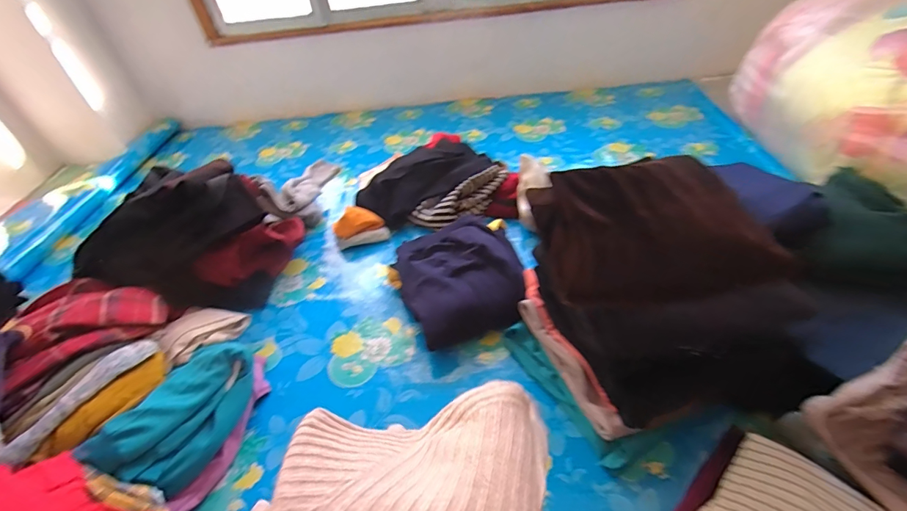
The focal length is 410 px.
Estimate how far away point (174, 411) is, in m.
0.70
